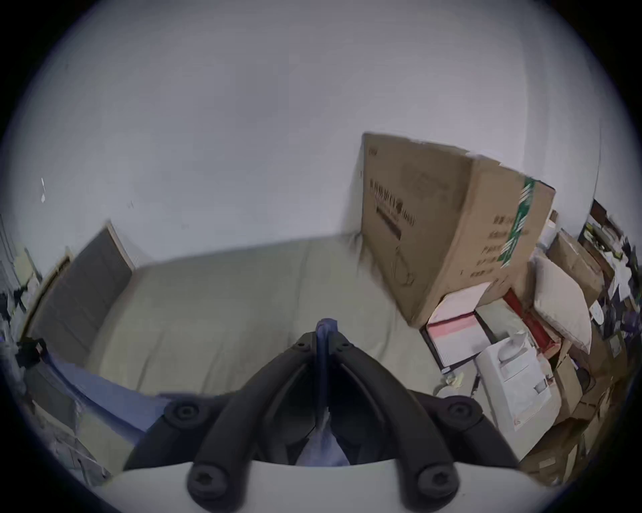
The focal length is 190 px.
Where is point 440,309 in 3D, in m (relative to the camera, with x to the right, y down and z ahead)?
(0.355, 0.156, 0.481)

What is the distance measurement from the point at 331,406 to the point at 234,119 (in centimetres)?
88.8

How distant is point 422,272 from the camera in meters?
0.46

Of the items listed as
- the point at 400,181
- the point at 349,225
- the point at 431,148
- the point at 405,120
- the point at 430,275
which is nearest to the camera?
the point at 431,148

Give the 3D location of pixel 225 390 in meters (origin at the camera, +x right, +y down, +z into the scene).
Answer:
(-0.261, 0.367, 0.393)

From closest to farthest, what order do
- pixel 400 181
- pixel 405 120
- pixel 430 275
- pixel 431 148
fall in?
1. pixel 431 148
2. pixel 430 275
3. pixel 400 181
4. pixel 405 120

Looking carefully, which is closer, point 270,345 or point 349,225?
point 270,345

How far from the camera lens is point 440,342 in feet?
1.53

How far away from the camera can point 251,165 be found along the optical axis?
0.72m

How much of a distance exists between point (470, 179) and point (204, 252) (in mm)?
1145

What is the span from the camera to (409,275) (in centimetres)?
52.9

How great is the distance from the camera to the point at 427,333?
503mm

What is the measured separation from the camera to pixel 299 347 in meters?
0.09

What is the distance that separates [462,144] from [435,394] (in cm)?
115.7

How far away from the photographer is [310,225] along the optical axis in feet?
3.10

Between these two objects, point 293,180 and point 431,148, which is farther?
point 293,180

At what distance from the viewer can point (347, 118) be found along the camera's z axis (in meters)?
0.65

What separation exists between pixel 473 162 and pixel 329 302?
0.57m

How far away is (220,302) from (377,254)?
2.172ft

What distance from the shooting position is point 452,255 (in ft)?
1.18

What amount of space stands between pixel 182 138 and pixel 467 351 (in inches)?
52.53

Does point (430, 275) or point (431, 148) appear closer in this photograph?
point (431, 148)

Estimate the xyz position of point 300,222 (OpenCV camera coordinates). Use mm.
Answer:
(-100, -169, 927)
